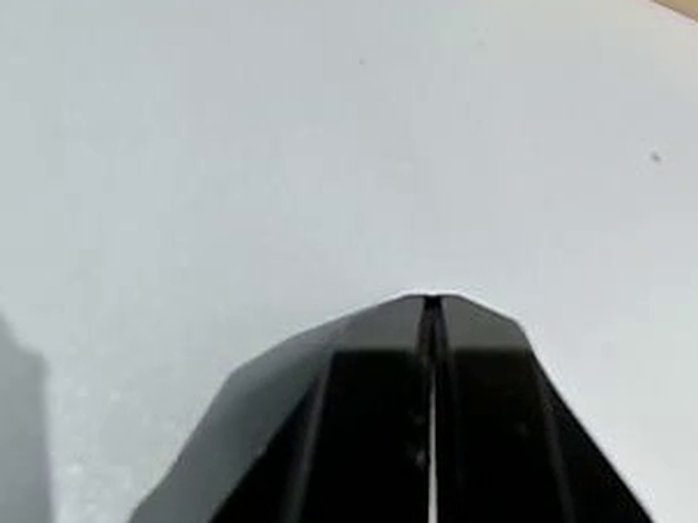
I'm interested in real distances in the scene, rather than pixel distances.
[request] how far the spot at pixel (694, 5) from the spot at pixel (24, 252)
Reply in plain English.
[reply] Somewhere around 16.5 cm.
[request] Depth estimate for the spot at pixel (641, 134), please. Reply in plain English.
[reply] The camera is 14.8 cm from the spot at pixel (641, 134).
[request] farther from camera: the spot at pixel (130, 455) or the spot at pixel (291, 127)? Reply in plain English.
[reply] The more distant is the spot at pixel (291, 127).
[request] What is the distance between the camera and the spot at pixel (215, 376)? Reply in plain English.
[reply] 9.0 cm or so.
[request] If you stretched a string from the spot at pixel (116, 436) straight to the spot at pixel (215, 376), how long would it be? Reply in plain English.
[reply] The distance is about 1.3 cm.
[request] How far into the scene is the spot at pixel (694, 5), counting from the camera? Reply in plain English.
[reply] I'd estimate 17.1 cm.
[request] Camera distance of the spot at pixel (24, 252)? Reply in plain English.
[reply] That's 8.5 cm.
